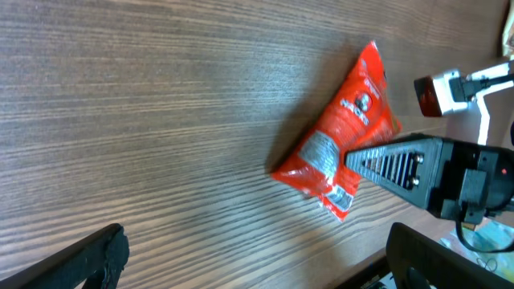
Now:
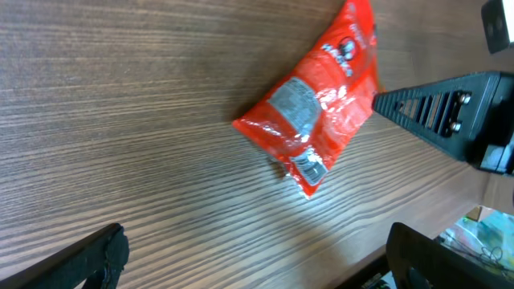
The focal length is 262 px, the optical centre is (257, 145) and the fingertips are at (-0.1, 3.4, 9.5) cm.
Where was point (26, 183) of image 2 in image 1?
[64, 170]
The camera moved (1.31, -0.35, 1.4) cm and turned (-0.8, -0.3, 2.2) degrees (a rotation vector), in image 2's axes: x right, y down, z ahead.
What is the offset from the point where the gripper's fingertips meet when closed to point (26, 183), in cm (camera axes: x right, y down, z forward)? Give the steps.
Same point in image 1: (64, 170)
Lens distortion: small
With the camera's turn undone = (64, 170) rotated by (0.8, 0.3, -2.2) degrees = (67, 174)
Parallax in x = 67 - 26 = 41 px
Pixels from centre = 67 - 257 = -190 px
Depth = (focal length × move right - pixels from centre × move ahead) / parallax = (262 × 1.31 - (-190) × 1.4) / 41 = (343.22 - (-266)) / 41 = 609.22 / 41 = 14.9 cm
Right of the camera ≈ -13.3 cm
Down from the camera ≈ 2.2 cm
Offset = (right, down, depth) - fingertips = (-13.3, 2.2, 14.9) - (-0.1, 3.4, 9.5) = (-13.2, -1.2, 5.4) cm
Between the fingers? no
